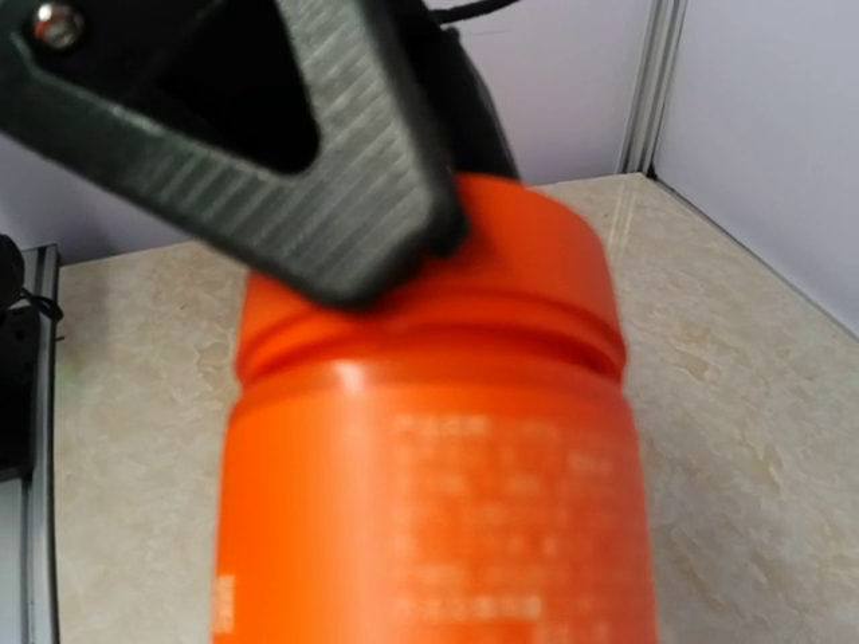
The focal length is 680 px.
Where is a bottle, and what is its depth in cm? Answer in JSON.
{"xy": [434, 483], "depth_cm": 5.8}
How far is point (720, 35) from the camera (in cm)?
73.4
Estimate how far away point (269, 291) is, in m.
0.074
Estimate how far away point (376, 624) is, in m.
0.054
